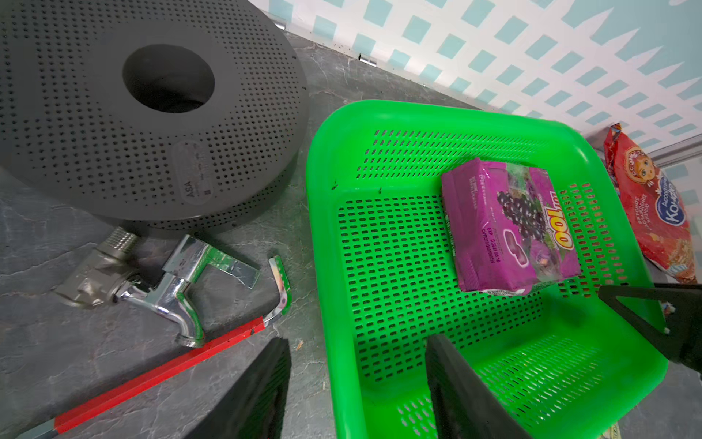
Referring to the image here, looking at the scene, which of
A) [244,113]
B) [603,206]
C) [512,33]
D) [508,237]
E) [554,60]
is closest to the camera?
[244,113]

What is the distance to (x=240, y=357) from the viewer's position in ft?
0.665

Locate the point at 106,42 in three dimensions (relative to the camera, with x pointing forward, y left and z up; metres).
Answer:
(0.169, 0.172, 0.111)

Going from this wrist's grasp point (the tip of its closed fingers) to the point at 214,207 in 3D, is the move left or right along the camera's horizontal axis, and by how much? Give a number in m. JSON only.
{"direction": "left", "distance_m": 0.095}

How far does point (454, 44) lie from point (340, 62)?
176 millimetres

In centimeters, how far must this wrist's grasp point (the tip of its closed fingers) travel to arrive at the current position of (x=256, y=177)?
13.5

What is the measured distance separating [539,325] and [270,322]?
33.3 centimetres

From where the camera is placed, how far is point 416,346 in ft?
0.833

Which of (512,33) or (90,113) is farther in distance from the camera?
(512,33)

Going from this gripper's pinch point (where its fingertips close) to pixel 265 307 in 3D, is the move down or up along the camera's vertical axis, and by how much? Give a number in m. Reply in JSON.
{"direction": "down", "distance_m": 0.028}

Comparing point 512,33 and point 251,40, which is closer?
point 251,40

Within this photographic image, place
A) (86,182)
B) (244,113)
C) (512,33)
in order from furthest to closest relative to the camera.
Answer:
(512,33), (244,113), (86,182)

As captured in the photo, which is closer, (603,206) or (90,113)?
(90,113)

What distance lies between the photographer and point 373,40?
36.5 cm

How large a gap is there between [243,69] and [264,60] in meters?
0.020

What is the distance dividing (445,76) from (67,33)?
440 mm

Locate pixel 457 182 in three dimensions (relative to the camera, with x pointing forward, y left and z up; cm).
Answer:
(29.1, -12.3, 3.4)

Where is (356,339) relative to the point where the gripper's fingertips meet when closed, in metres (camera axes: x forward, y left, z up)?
(0.141, -0.002, -0.063)

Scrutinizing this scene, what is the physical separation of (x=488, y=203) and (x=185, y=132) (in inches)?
11.02

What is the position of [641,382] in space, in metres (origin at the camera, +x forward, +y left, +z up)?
(0.229, -0.270, -0.148)

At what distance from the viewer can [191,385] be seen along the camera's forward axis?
187mm

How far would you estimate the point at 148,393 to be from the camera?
177 millimetres

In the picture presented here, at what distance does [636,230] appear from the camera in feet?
1.409

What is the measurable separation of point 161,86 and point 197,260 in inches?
5.66

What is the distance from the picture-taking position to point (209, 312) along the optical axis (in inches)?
8.01

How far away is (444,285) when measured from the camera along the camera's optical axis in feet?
0.938

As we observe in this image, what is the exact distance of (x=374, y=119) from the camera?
205 mm
